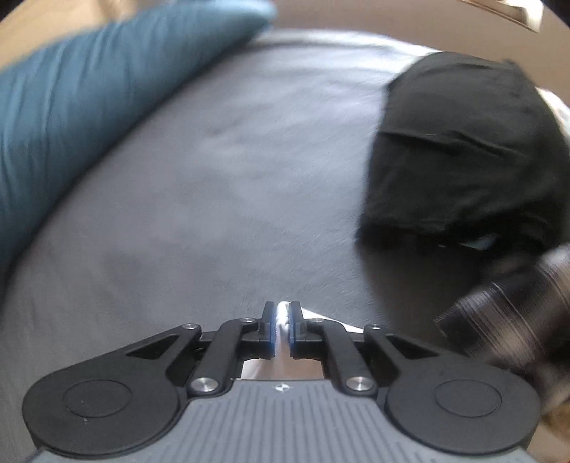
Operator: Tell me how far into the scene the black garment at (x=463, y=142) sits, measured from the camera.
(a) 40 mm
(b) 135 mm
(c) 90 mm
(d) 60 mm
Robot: b
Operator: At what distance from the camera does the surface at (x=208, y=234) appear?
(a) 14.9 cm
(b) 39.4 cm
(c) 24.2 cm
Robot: c
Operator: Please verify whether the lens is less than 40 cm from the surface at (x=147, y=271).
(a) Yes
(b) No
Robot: a
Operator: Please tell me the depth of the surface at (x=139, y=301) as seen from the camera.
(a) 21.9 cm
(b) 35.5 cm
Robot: a
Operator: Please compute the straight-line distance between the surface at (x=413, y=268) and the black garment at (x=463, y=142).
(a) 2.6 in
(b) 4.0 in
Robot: b
